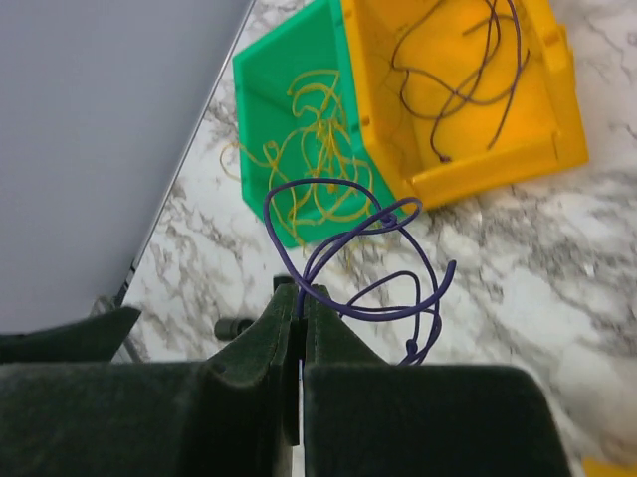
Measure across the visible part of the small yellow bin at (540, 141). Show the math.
Real size ≈ 12.6 cm
Edges: (357, 106), (574, 85)
Apparent size = √((574 - 357)² + (106 - 85)²) = 218 px
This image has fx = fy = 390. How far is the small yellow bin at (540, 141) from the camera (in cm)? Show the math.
Distance from the camera = focal length × real size / apparent size = 390 × 12.6 / 218 = 22.5 cm
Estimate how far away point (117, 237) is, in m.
0.599
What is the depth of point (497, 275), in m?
0.278
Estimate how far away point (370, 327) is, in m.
0.335
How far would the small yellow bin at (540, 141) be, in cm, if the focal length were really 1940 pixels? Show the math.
Distance from the camera = focal length × real size / apparent size = 1940 × 12.6 / 218 = 112.1 cm
